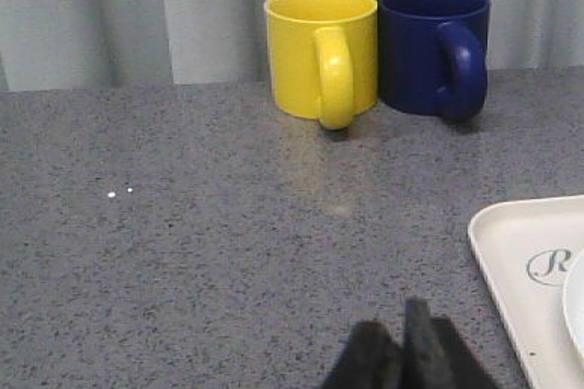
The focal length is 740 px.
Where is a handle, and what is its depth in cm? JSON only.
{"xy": [464, 97], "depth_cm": 54.4}
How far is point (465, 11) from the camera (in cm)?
60.6
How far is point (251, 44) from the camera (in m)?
0.65
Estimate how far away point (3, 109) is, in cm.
60.0
